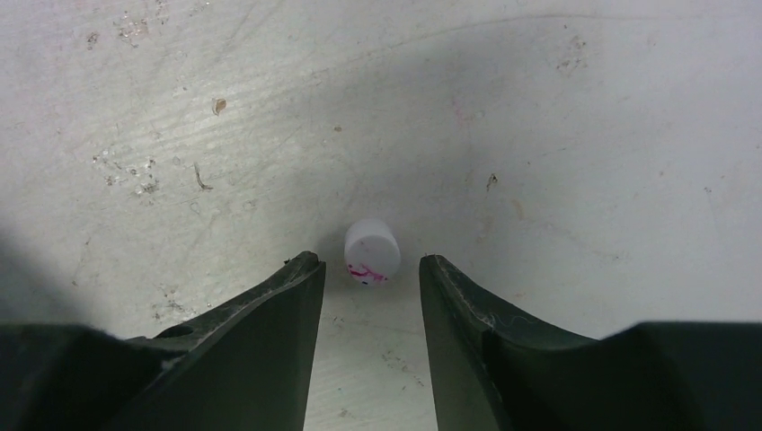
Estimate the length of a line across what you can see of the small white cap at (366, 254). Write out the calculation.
Actual size ~ 1.9 cm
Opposite edges: (346, 264), (395, 240)
Apparent size = sqrt((395 - 346)**2 + (264 - 240)**2) = 55 px
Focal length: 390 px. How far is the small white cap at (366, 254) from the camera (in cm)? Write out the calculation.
Depth = focal length * actual size / apparent size = 390 * 1.9 / 55 = 13.5 cm
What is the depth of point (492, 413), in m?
0.063
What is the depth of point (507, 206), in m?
0.159
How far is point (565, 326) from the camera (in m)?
0.176
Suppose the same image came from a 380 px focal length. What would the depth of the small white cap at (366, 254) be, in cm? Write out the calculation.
Depth = focal length * actual size / apparent size = 380 * 1.9 / 55 = 13.1 cm
